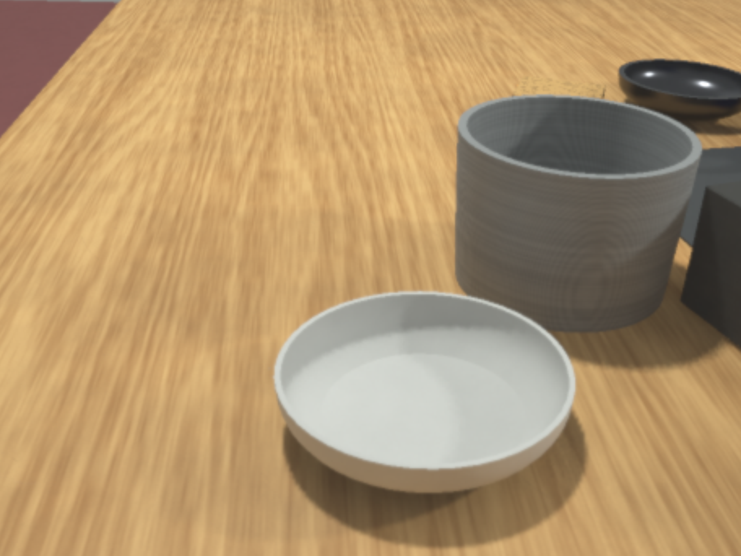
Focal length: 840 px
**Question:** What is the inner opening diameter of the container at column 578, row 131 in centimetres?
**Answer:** 10.7 cm

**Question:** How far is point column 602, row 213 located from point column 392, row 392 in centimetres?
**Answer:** 11.7 cm

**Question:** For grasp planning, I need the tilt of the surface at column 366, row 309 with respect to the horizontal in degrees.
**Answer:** 82°

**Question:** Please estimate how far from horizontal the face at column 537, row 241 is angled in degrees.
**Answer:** 88°

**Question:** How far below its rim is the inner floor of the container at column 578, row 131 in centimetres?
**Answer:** 7.2 cm

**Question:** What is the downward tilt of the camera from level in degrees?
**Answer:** 29°

